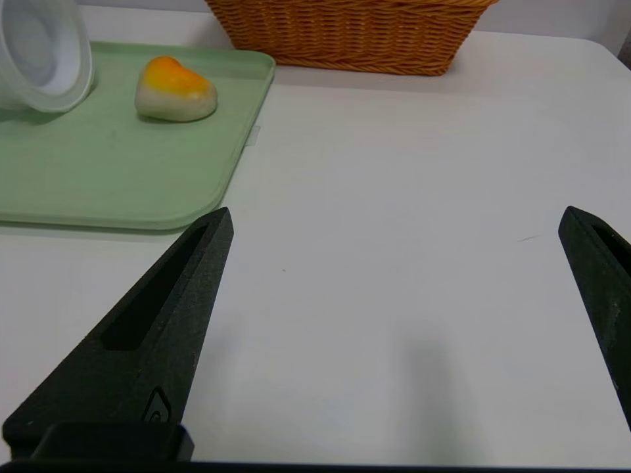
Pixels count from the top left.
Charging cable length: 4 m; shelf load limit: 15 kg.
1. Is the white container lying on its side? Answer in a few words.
Yes, it is.
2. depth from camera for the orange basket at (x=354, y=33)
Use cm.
Depth: 41 cm.
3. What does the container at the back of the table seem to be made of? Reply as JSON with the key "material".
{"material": "wicker"}
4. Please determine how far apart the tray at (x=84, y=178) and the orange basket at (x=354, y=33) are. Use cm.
That's roughly 27 cm.
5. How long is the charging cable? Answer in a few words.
4 m
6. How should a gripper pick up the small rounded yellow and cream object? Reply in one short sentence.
Grip it gently around its sides so it doesn't get squashed or slip away.
